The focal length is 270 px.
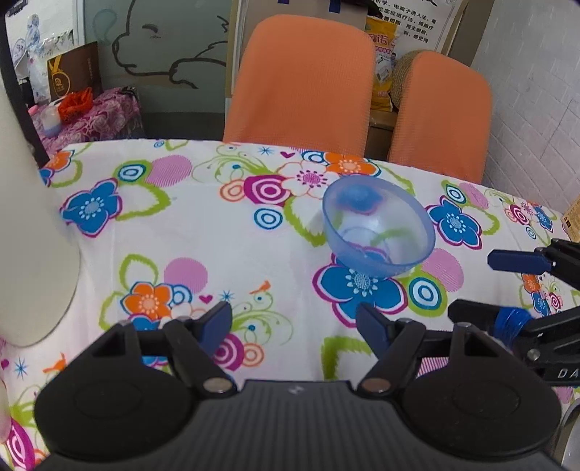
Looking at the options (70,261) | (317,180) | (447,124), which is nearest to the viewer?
(70,261)

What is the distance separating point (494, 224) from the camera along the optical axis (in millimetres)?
308

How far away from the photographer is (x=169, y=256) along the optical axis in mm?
201

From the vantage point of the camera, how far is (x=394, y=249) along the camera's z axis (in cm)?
23.9

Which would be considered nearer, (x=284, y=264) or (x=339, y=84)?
(x=284, y=264)

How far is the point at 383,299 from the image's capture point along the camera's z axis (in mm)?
210

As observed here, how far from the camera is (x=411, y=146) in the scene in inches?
28.23

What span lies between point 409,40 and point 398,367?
50.14 inches

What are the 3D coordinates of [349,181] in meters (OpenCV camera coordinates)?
(0.044, -0.052, 0.233)

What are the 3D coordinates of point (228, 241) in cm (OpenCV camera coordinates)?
(-5.9, 0.0, 22.2)

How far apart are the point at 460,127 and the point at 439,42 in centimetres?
56.0

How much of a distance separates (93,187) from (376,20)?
1.111m

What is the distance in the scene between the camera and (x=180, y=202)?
0.786 feet

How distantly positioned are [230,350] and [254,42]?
2.292 ft

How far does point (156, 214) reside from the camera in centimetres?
22.6

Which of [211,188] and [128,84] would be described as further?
[128,84]

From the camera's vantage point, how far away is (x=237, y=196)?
25.6cm

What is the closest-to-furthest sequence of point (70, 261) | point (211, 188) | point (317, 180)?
point (70, 261) < point (211, 188) < point (317, 180)

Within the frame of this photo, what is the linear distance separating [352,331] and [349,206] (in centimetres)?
11.6

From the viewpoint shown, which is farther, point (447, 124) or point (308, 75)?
point (447, 124)

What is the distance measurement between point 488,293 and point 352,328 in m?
0.165

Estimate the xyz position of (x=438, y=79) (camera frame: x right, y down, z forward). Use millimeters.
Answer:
(409, -473, 612)

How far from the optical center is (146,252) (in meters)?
0.199
